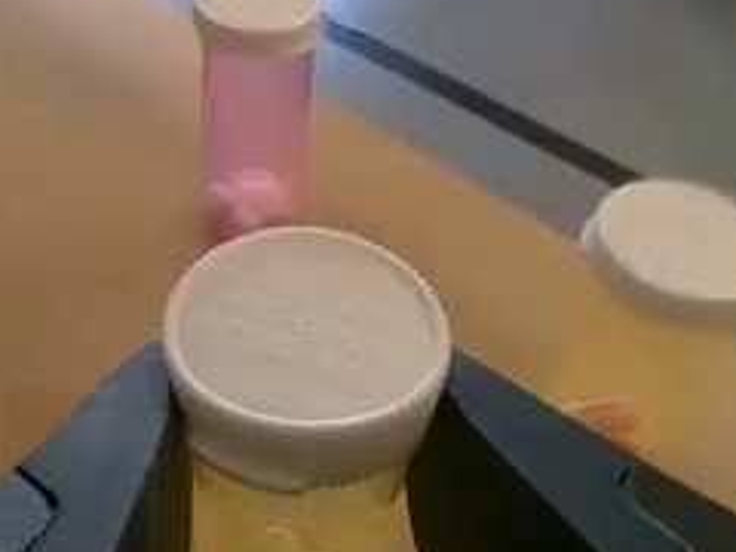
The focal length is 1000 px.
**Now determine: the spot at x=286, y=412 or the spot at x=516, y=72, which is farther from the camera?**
the spot at x=516, y=72

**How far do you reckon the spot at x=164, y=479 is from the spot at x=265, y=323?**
18 mm

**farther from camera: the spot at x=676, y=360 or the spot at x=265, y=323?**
the spot at x=676, y=360

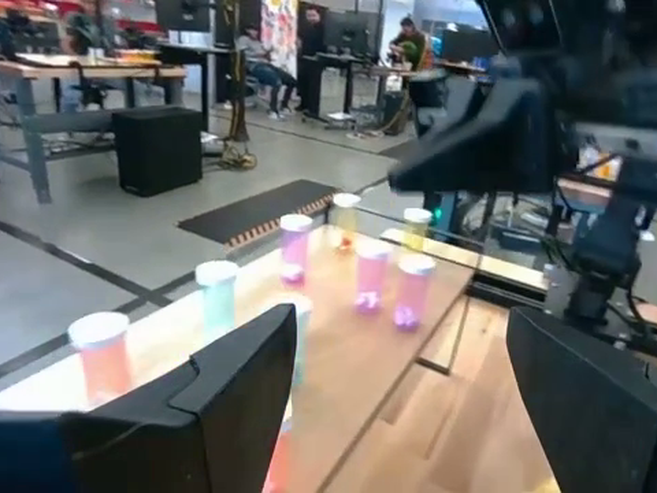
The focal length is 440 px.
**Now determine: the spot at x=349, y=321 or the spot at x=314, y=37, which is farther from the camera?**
the spot at x=314, y=37

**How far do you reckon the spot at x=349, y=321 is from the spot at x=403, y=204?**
3286 mm

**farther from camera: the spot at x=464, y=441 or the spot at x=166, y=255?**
the spot at x=166, y=255

